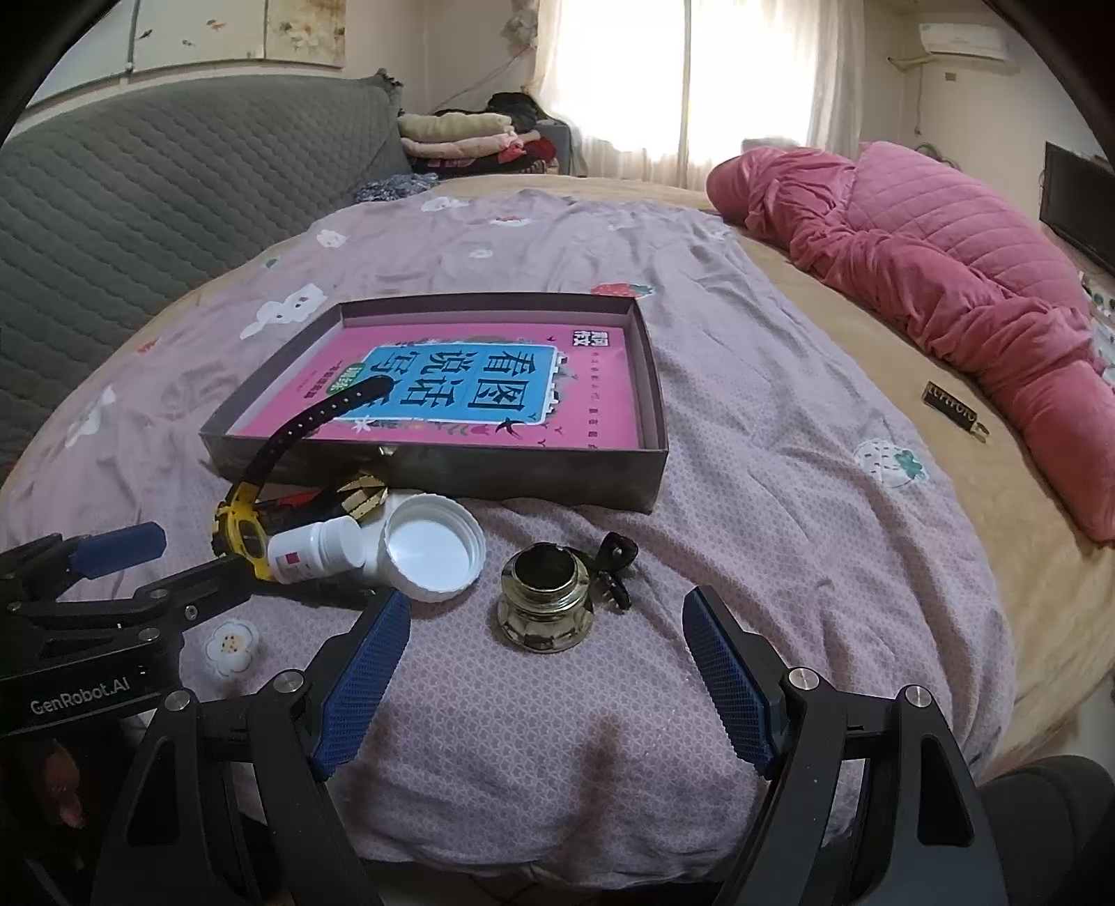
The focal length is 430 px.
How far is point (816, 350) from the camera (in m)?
0.382
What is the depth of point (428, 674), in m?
0.161
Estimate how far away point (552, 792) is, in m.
0.132
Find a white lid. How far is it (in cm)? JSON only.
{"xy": [431, 546], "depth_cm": 19.5}
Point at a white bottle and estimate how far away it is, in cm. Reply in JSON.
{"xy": [323, 548], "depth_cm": 17.7}
